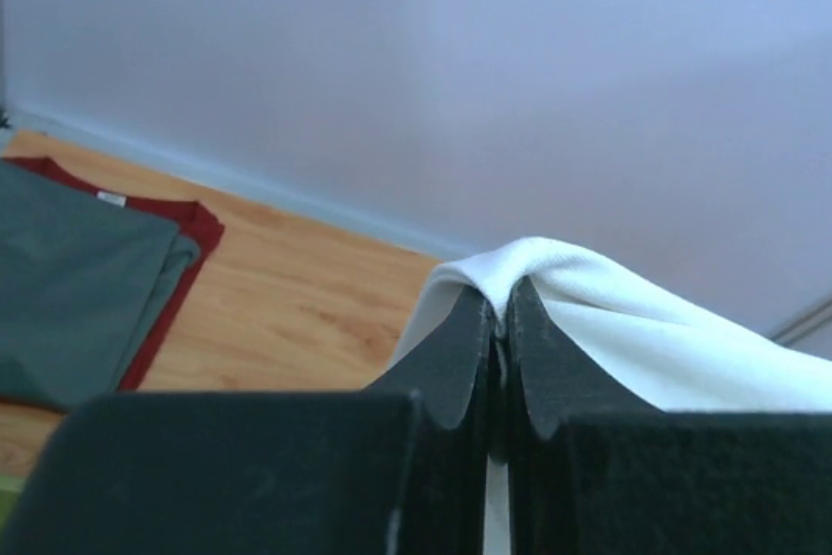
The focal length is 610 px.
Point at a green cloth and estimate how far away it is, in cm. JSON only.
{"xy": [91, 270], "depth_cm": 54.0}
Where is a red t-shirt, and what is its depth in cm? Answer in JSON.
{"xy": [198, 223], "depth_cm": 67.5}
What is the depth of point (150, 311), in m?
0.56
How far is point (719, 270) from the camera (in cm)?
94.3
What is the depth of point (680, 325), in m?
0.15
